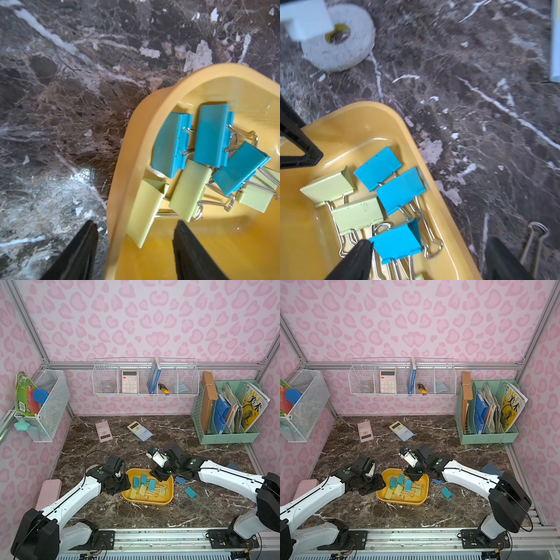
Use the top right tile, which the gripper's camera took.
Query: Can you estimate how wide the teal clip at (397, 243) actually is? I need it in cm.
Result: about 3 centimeters
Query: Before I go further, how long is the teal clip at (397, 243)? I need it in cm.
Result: about 5 centimeters
